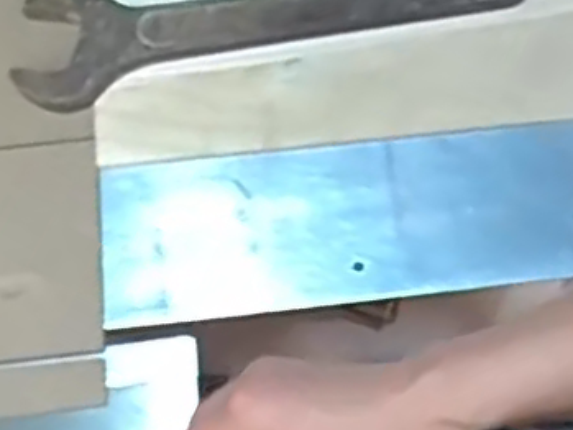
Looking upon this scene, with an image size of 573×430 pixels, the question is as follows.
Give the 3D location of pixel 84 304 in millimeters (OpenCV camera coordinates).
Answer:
(-126, 56, 629)

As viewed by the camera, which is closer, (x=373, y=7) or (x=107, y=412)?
(x=107, y=412)

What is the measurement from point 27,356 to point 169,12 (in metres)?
0.250

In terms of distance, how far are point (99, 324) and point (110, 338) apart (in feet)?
0.038

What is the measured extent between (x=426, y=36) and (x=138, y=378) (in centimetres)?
30.0

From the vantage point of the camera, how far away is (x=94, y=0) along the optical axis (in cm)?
69.4

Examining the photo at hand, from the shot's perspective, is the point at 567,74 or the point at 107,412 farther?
the point at 567,74

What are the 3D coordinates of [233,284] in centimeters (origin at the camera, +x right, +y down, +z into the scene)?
(-3.3, 4.4, 63.7)

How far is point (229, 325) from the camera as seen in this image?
0.631m

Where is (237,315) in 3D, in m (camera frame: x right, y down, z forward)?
(-0.031, 0.064, 0.632)

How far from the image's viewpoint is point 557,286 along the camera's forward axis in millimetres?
631

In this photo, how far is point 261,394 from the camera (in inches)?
19.42

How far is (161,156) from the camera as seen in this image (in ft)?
2.191

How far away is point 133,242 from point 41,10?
0.184 m

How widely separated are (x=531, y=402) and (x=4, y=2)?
45.6 cm

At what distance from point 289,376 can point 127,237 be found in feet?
0.621

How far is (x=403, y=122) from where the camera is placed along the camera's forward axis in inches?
26.64

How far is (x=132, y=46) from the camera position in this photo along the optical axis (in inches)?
26.92

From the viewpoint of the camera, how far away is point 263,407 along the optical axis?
1.607 feet

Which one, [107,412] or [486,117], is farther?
[486,117]

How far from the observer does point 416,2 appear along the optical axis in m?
0.684
